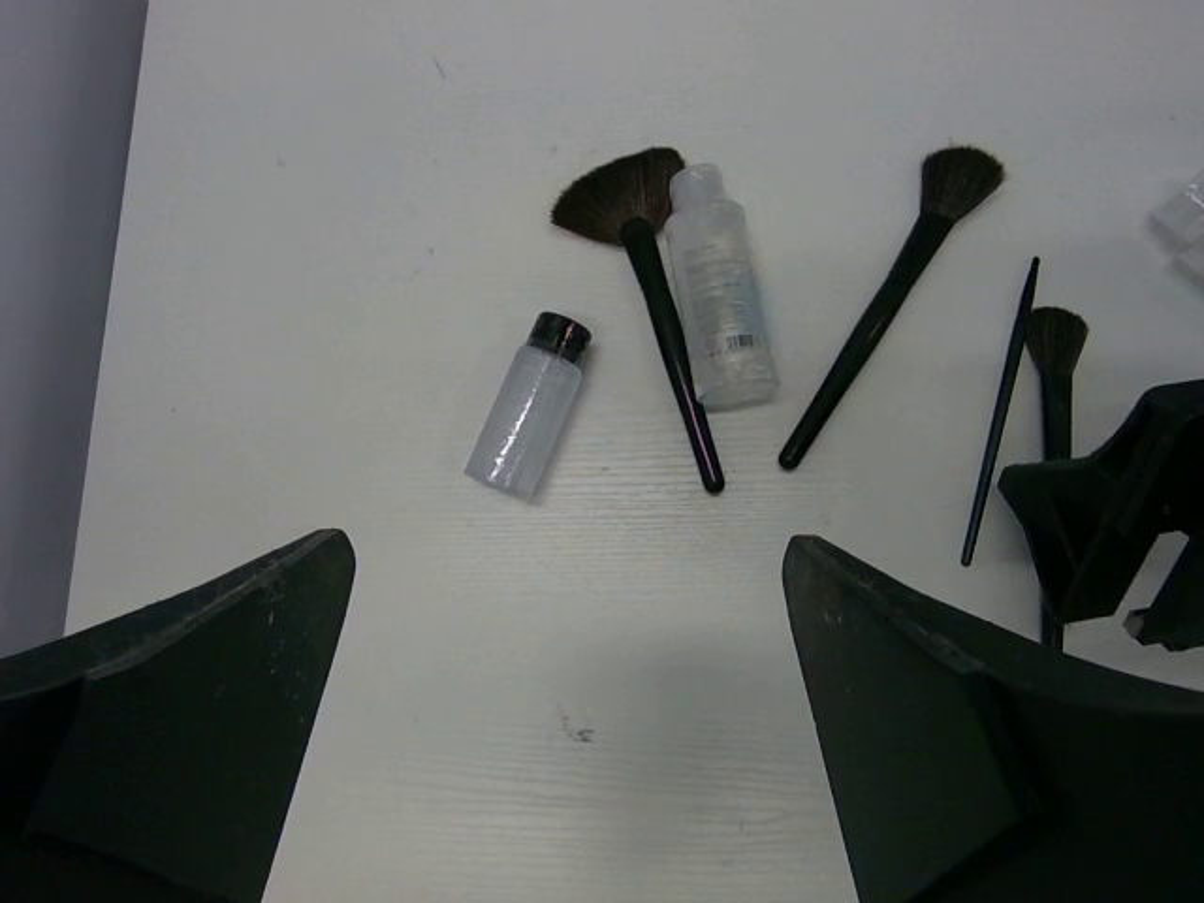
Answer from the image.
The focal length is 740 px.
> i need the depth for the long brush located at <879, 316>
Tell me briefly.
Its depth is about 14.2 inches.
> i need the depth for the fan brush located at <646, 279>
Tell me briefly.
Its depth is about 14.9 inches.
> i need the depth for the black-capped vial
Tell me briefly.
Its depth is about 13.9 inches.
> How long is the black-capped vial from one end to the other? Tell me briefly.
Around 3.5 inches, longest side.
